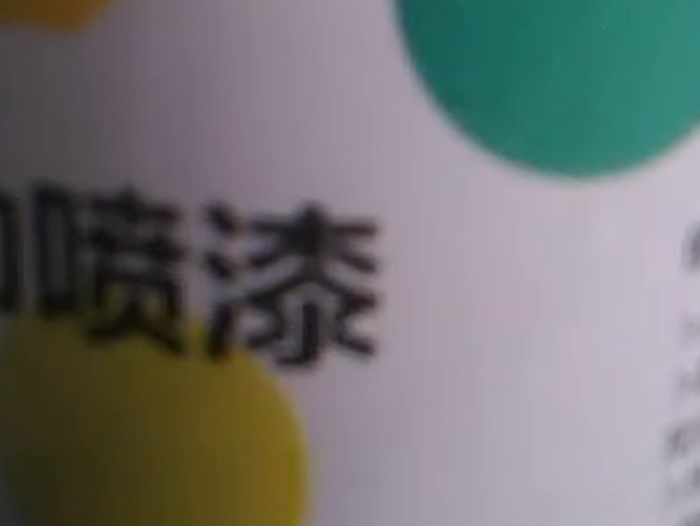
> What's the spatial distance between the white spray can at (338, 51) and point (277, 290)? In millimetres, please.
13 mm.
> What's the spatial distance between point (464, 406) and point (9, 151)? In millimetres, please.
27 mm.
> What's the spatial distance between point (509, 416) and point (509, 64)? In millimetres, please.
20 mm.
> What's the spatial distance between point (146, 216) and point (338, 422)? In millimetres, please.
15 mm.
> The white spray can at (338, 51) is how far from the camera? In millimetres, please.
62 mm.
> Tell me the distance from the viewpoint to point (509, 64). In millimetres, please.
63 mm.
